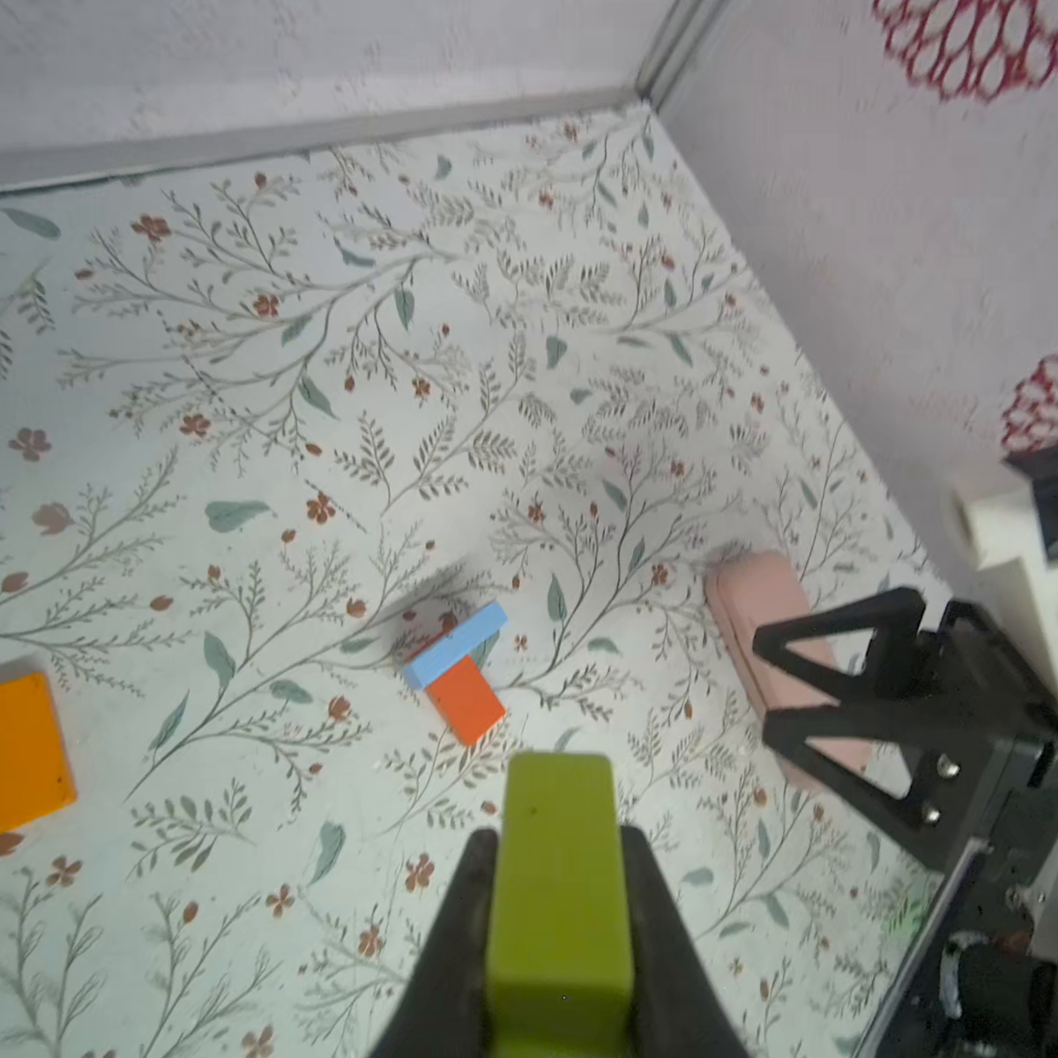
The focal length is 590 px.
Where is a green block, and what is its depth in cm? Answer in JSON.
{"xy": [556, 964], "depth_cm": 6.3}
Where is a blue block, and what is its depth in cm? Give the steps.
Location: (480, 626)
Endpoints: (407, 683), (502, 609)
Size in pixels = √((502 - 407)² + (683 - 609)²) = 120 px
Physical size ≈ 6.3 cm
Depth = focal length · physical size / size in pixels = 590 · 6.3 / 120 = 31.0 cm
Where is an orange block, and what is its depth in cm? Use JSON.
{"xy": [16, 747], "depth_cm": 26.1}
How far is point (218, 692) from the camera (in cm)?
31.1
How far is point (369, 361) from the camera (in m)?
0.404
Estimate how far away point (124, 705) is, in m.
0.293
